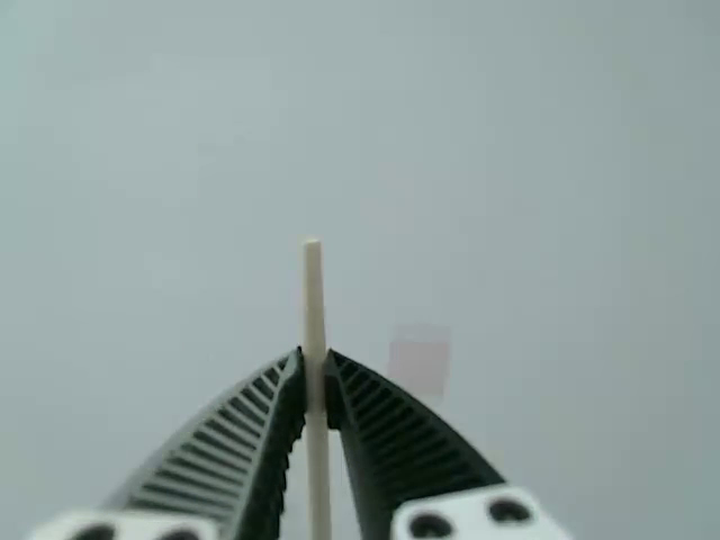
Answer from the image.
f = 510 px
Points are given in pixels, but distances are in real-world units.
Give me the direct distance from the spot at pixel (277, 180) to the spot at pixel (358, 353). Tell me briefly.
My estimate is 15.5 cm.
Am I right that the spot at pixel (660, 199) is closer to the camera than the spot at pixel (117, 259), or not?
no
The spot at pixel (507, 207) from the spot at pixel (660, 199), distance? Tell me briefly.
Somewhere around 14.0 cm.
From where this photo was taken, how far away is the spot at pixel (507, 207)? Tell me briefly.
Depth: 45.0 cm.
What is the true 3D distance from the spot at pixel (117, 259) to the spot at pixel (554, 217)? Tell me briefly.
They're about 36.6 cm apart.
